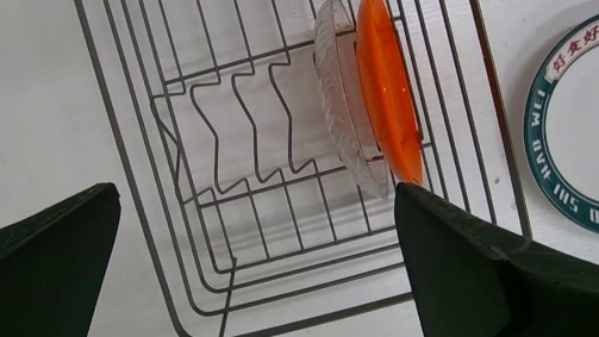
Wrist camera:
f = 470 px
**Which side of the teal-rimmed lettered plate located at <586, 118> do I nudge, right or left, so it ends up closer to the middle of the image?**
right

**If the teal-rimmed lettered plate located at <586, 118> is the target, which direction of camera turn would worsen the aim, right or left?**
left

